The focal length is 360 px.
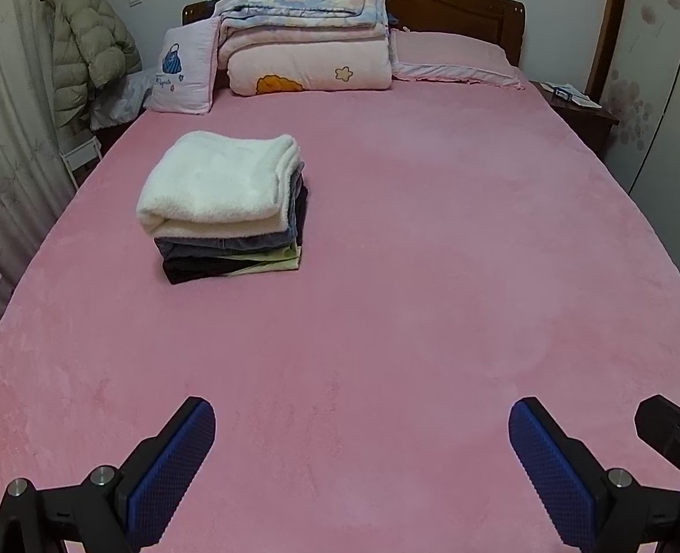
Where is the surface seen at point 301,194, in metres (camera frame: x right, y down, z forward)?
(-0.085, -0.177, 0.753)

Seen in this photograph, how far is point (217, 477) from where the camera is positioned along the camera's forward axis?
0.381 meters

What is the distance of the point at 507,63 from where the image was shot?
1.330m

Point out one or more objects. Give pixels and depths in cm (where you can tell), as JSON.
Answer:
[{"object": "pink bed", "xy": [389, 314], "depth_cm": 54.7}, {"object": "padded jacket", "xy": [83, 42]}, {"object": "nightstand", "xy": [580, 111], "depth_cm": 134.9}]

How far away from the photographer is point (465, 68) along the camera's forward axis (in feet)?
4.221

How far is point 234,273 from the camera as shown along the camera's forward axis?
2.044 ft

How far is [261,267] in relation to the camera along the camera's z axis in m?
0.620

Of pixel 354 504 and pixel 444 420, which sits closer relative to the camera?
pixel 354 504

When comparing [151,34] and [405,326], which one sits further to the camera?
[151,34]

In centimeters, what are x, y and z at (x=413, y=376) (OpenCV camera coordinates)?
(10.1, 13.7, 47.0)

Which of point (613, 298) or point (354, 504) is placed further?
point (613, 298)

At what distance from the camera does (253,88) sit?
120.3 centimetres

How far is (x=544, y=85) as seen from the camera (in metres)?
1.519

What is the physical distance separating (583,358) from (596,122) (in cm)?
162.6

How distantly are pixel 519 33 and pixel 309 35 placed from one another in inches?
45.50

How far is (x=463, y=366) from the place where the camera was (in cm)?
47.7

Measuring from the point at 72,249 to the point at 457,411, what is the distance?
36.22 inches

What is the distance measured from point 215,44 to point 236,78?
0.172 metres
